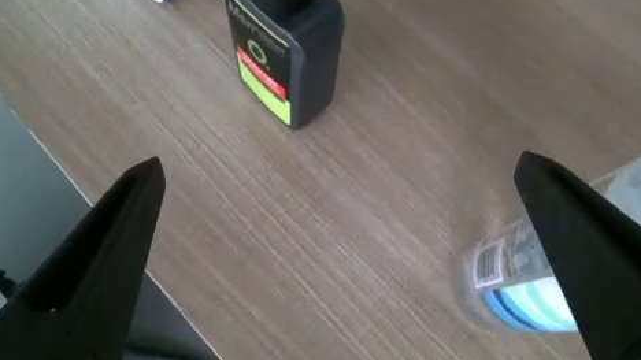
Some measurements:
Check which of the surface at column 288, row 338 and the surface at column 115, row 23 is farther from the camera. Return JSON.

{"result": "surface at column 115, row 23"}

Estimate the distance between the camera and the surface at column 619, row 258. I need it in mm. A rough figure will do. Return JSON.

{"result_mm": 85}

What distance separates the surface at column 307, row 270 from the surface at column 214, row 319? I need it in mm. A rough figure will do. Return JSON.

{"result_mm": 64}

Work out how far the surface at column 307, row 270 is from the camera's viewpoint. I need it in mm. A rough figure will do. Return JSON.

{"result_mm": 279}

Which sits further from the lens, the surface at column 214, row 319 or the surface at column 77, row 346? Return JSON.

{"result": "surface at column 214, row 319"}

